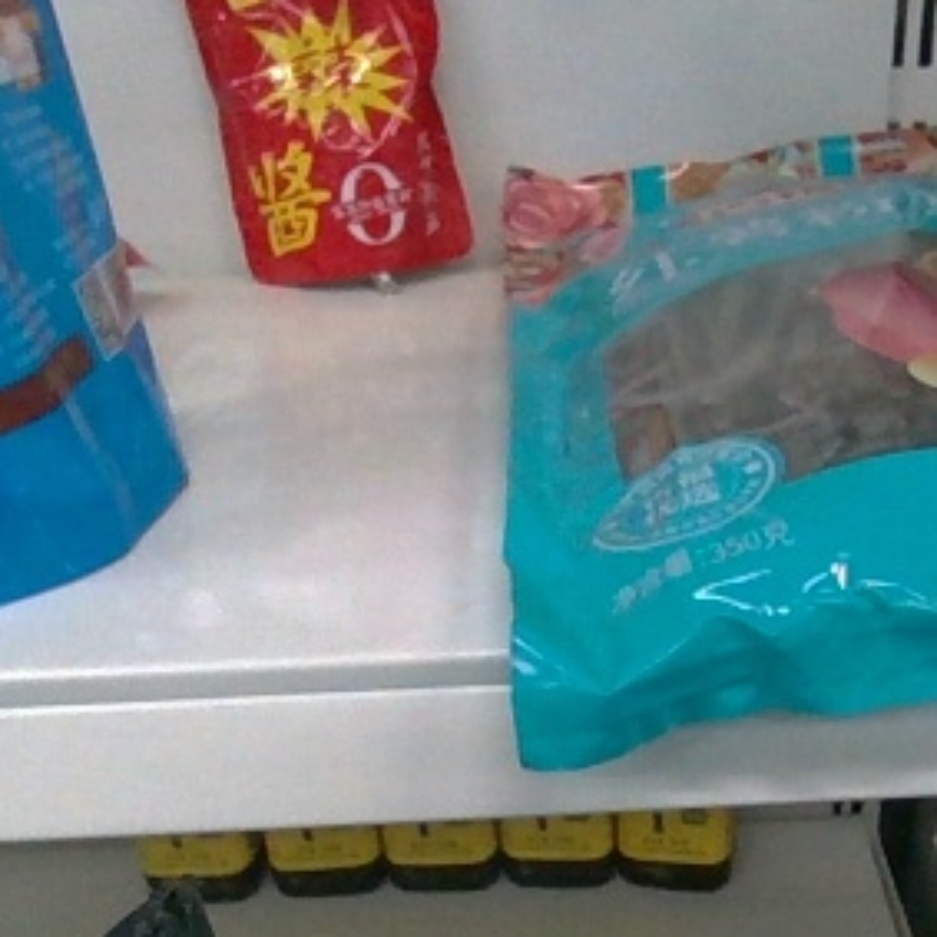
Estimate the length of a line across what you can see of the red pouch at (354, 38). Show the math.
Real size ≈ 9.1 cm
Edges: (210, 76), (435, 18)
Size in the image = √((435 − 210)² + (76 − 18)²) = 232 px
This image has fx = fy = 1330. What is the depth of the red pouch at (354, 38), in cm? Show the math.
Depth = focal length × real size ÷ size in the image = 1330 × 9.1 ÷ 232 = 52.2 cm
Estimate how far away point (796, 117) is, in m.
0.56
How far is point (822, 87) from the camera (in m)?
0.55
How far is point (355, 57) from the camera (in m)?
0.52
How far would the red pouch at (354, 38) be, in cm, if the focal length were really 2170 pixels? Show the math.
Depth = focal length × real size ÷ size in the image = 2170 × 9.1 ÷ 232 = 85.1 cm
